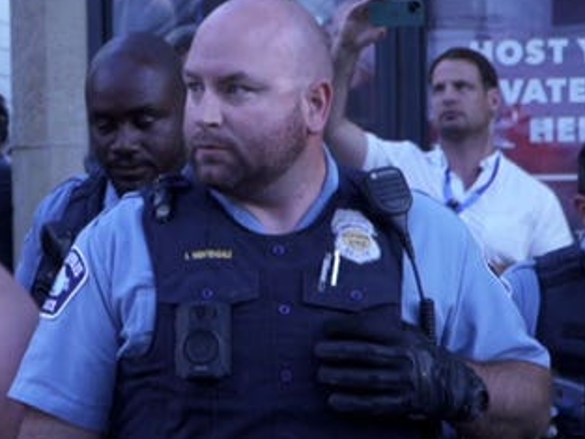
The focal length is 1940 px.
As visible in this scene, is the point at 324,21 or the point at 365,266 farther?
the point at 324,21

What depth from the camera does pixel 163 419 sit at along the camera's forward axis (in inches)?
140

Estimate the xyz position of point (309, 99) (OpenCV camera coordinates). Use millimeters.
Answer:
(32, -234, 3807)

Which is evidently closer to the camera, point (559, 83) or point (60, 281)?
point (60, 281)

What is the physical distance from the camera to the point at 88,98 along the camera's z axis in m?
4.88

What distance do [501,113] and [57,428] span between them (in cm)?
450

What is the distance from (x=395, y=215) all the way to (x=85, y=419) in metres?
0.71

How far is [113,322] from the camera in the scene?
3.67 m

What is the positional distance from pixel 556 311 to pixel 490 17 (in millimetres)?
3038

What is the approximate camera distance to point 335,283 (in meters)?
3.58

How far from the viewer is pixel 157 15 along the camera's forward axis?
8.04 metres

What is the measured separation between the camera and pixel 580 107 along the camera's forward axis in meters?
7.88

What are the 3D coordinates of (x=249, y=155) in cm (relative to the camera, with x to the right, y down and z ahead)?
(-8, -12, 368)

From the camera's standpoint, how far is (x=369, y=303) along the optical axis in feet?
11.8

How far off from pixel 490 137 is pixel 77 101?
5.93ft

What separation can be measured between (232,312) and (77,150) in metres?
4.58

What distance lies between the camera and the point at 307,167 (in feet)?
12.4

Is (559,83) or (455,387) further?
(559,83)

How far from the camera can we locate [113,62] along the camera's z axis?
4.87 meters

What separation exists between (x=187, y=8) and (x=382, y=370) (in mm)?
4781

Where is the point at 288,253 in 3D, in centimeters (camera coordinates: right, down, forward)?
(-1, 6, 363)
